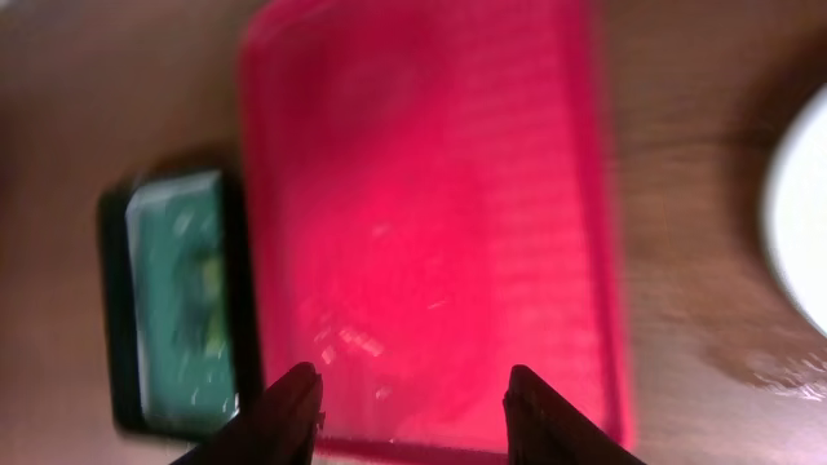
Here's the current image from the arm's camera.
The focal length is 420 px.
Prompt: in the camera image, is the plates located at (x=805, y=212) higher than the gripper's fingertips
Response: Yes.

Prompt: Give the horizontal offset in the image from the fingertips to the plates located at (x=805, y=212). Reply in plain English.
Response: Measured sideways from the fingers, the position of the plates located at (x=805, y=212) is 8.9 inches to the right.

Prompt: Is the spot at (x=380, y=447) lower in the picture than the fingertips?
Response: Yes.

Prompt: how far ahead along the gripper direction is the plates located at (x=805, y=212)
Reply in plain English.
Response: In the gripper's forward direction, the gap from the tips to the plates located at (x=805, y=212) measures 6.0 inches.

